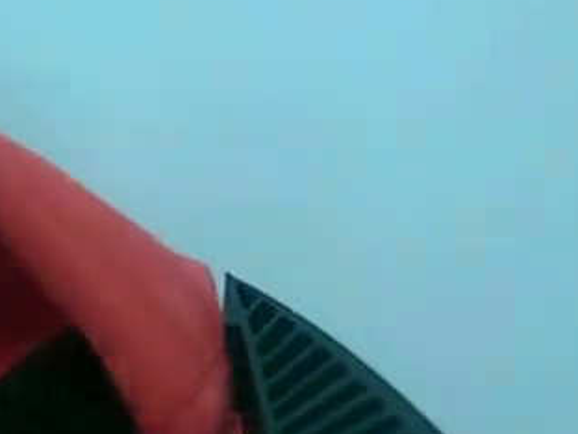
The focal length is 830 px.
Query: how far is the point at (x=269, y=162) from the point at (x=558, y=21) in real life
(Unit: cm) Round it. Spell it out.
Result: twenty-two centimetres
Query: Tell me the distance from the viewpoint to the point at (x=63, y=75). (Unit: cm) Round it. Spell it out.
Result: fifty-eight centimetres
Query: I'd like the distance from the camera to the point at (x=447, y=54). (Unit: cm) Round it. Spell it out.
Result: fifty-seven centimetres
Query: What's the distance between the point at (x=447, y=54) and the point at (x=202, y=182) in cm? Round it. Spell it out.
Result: twenty centimetres
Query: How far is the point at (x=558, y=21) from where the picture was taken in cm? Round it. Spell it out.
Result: fifty-five centimetres
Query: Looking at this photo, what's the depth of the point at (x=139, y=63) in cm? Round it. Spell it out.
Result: fifty-eight centimetres
